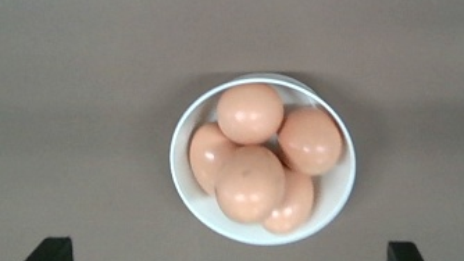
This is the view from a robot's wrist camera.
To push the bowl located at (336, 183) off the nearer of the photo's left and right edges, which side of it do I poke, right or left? Left
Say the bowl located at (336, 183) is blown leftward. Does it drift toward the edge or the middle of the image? The middle
